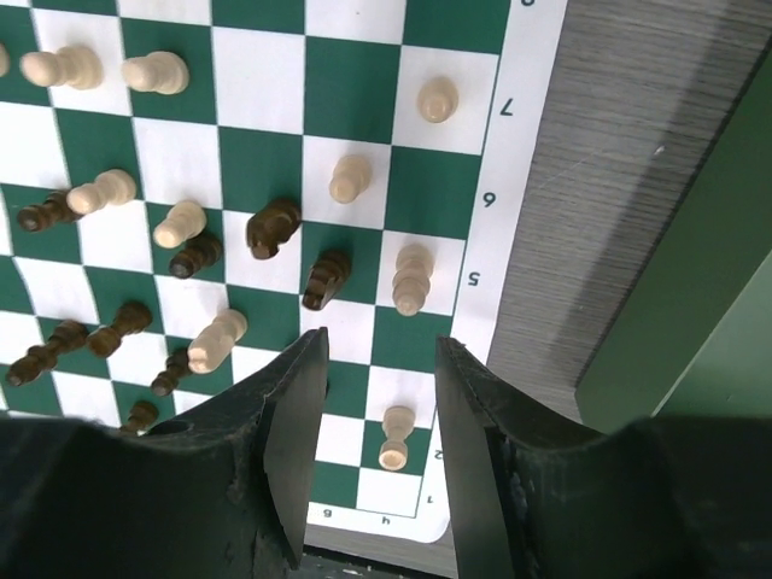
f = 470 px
Q1. Is the arm lined up on the board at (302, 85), give or take 3 centimeters? Reply YES or NO.
A1. NO

Q2. Suppose you drive the end effector forward by 17 centimeters. Would you still come up short of the board? Reply YES or NO.
A2. NO

